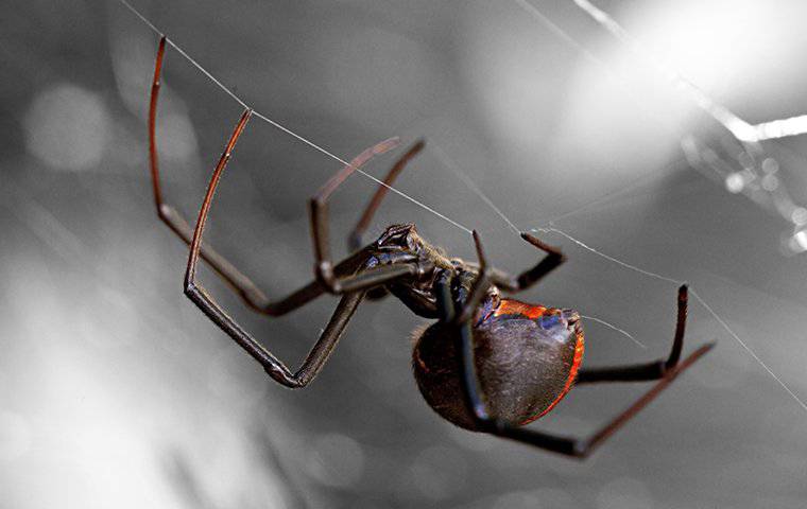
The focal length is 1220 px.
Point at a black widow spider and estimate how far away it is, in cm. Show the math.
Location: (467, 309)
Endpoints: (153, 186), (641, 406)
Span in pixels = sqrt((641 - 153)^2 + (406 - 186)^2) = 535 px
True span: about 3.1 cm
Depth = focal length * true span / span in pixels = 1220 * 3.1 / 535 = 7.1 cm
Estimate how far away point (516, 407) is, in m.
0.070
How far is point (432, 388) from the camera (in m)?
0.072
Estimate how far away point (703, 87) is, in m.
0.092
